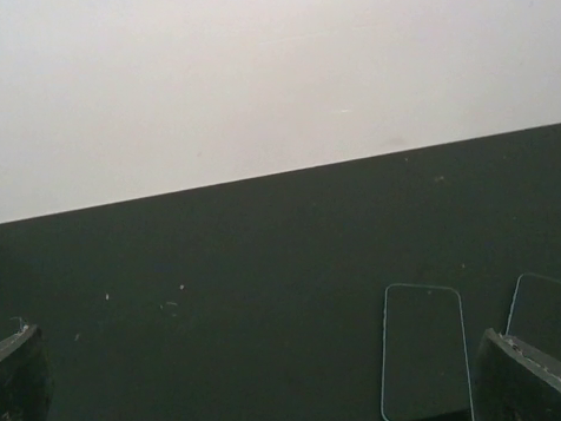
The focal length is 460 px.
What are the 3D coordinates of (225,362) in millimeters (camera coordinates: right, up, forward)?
(-52, -143, 435)

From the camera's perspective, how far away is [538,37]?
610 mm

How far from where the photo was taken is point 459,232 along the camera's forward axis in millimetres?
541

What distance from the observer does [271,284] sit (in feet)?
1.660

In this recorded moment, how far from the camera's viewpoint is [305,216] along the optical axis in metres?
0.589

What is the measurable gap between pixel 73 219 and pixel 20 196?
0.079m

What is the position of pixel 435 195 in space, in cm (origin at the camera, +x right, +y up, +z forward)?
(19.7, 2.0, 59.7)

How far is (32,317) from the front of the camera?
49.7cm

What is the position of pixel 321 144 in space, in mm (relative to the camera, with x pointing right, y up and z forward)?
(57, 93, 653)

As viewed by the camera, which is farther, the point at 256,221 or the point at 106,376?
the point at 256,221

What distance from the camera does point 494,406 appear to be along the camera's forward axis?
0.089 metres

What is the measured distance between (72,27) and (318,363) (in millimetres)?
440

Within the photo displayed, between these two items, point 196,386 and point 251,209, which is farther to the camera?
point 251,209

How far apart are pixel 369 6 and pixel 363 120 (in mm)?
152

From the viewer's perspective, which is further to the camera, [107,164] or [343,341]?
[107,164]

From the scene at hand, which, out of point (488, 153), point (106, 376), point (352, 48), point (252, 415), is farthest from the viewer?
point (488, 153)

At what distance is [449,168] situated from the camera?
0.639 metres

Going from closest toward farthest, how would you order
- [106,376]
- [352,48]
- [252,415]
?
1. [252,415]
2. [106,376]
3. [352,48]

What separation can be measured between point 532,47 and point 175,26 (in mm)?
465

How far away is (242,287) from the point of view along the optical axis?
19.94 inches

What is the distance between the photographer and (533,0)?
1.896 feet

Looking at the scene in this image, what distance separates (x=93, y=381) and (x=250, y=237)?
23.3 cm

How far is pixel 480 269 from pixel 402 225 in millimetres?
100
